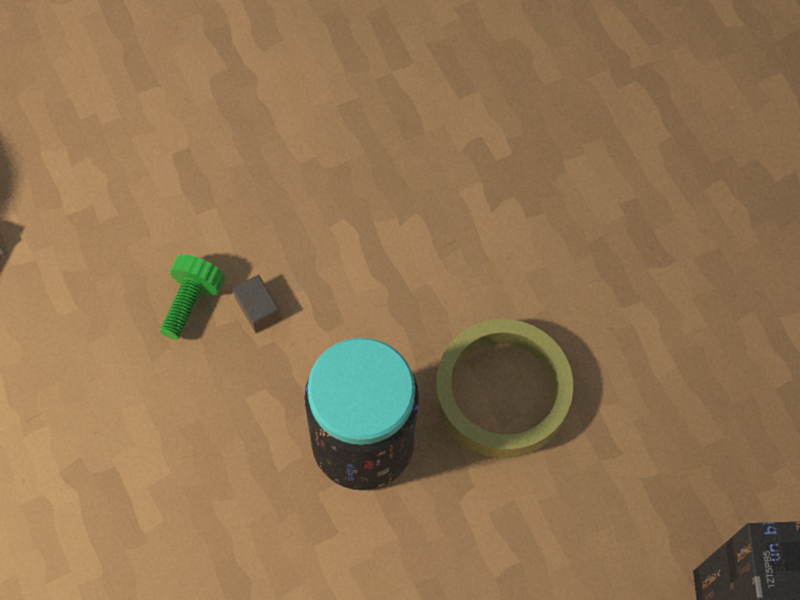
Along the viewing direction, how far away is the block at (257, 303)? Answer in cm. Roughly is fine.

99 centimeters

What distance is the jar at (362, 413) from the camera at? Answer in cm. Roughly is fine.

85 centimeters

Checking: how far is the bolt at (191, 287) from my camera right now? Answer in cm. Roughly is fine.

99 centimeters

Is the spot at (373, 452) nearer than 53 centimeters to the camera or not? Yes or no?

No

